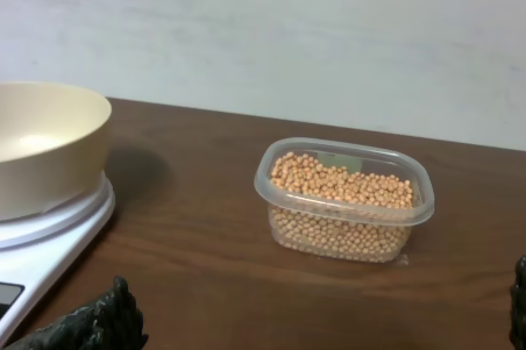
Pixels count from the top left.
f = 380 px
(1) Going 40 cm along the direction the fingers point: short of the bowl near 27,128 still? Reply YES or NO.
Solution: NO
(2) What distance along the pointing axis separates the jaws from the white scale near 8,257 in cm? Number only.
Solution: 15.7
(3) What lateral correction lines the TCP up with the white scale in cm? Number only. Use signs: + is right.
Solution: -23.1
(4) How far to the left or right of where the gripper is pointing is the bowl near 27,128 in cm? Number only. Use signs: + is right.
Solution: -28.6
